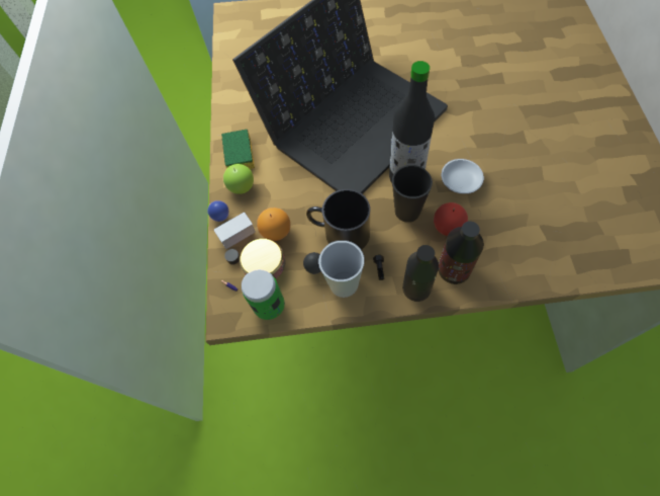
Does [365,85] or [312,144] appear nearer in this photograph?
[312,144]

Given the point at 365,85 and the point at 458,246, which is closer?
the point at 458,246

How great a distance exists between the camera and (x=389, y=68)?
1168mm

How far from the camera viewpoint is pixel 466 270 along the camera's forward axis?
2.760 feet

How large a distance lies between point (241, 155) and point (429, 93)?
0.47 m

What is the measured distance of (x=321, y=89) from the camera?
3.570 feet

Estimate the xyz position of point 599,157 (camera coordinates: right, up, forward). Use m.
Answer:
(0.603, 0.202, 1.007)

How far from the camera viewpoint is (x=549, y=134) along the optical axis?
104.5 cm

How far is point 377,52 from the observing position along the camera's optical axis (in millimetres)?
1196

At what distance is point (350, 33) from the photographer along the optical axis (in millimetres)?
1075

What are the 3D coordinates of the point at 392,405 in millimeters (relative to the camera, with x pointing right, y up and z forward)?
(218, -543, 1601)

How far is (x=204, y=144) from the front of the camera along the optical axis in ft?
7.14

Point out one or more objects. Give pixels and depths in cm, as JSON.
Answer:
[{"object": "bottle", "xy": [420, 273], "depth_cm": 78.4}, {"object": "ball", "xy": [312, 263], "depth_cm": 89.4}]

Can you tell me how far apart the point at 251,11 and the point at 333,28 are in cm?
37.8

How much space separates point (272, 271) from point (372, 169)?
0.32m

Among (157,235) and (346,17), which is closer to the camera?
(346,17)

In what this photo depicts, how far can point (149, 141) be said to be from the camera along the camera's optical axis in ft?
4.75

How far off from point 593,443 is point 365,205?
1.24m
